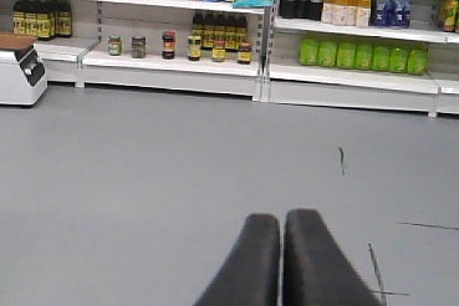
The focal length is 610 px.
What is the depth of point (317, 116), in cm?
299.9
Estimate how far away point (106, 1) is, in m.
3.313
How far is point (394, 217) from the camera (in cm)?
210.0
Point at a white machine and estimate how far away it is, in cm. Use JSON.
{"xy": [5, 72], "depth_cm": 268.0}
